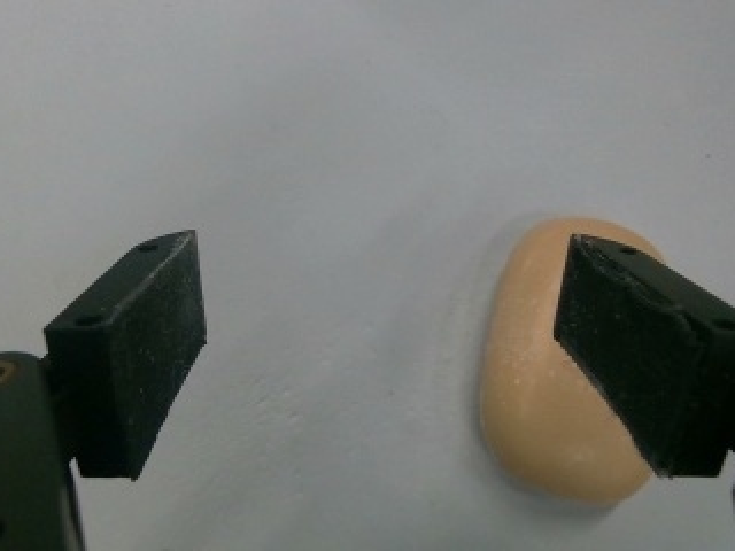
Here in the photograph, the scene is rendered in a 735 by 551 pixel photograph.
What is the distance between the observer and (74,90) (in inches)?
8.47

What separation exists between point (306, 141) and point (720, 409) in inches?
6.74

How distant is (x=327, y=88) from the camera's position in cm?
21.6

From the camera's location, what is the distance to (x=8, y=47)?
0.733ft

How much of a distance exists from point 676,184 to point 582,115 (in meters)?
0.046

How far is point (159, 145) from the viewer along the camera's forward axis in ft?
0.675

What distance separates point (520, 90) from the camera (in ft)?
0.709

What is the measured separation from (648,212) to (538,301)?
7.6 cm

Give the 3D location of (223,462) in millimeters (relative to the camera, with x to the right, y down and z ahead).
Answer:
(-48, 63, 164)

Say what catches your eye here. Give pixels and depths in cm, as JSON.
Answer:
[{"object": "soap bar", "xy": [534, 379], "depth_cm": 14.9}]

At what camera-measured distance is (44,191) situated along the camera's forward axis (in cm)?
19.8

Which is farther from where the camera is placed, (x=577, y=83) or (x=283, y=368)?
(x=577, y=83)

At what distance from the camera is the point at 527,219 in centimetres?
19.6

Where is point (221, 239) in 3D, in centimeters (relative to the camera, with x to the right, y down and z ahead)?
(-5.7, -1.4, 19.1)

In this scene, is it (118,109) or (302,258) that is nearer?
(302,258)

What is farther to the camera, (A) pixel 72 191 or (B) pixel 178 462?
(A) pixel 72 191

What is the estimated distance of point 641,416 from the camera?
8.4 cm

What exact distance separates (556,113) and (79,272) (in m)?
0.204
